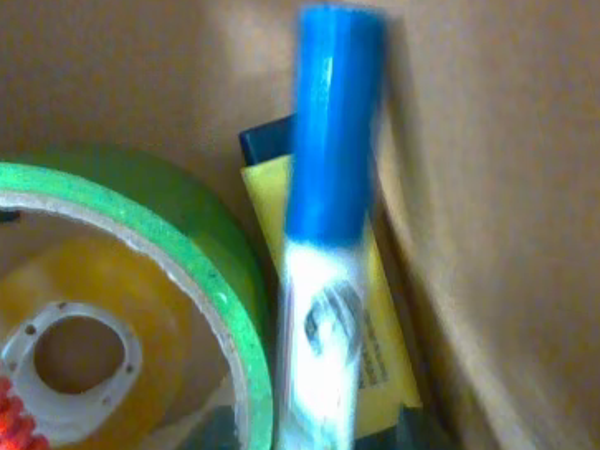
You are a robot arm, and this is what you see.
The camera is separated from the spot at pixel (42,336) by 14.1 centimetres.
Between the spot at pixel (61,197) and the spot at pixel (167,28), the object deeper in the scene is the spot at pixel (167,28).
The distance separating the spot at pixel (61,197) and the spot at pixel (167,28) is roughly 6.0 centimetres.
